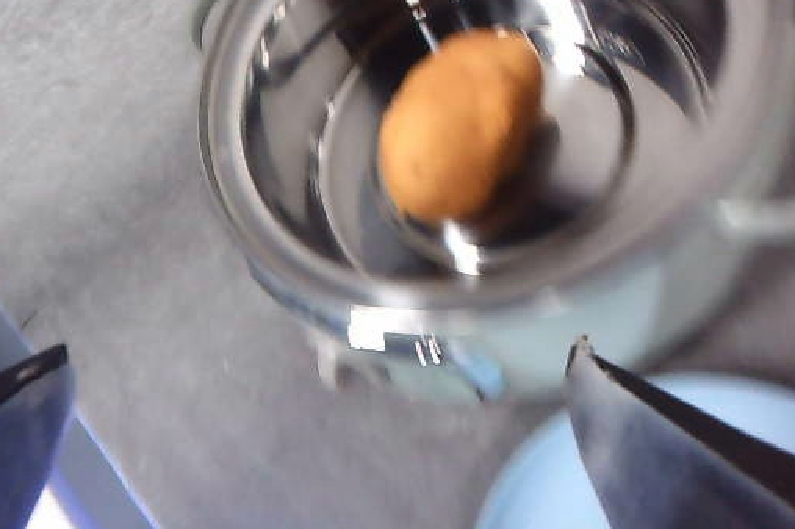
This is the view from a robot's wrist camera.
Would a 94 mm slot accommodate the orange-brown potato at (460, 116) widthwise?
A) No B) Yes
B) Yes
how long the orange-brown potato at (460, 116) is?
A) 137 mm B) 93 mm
B) 93 mm
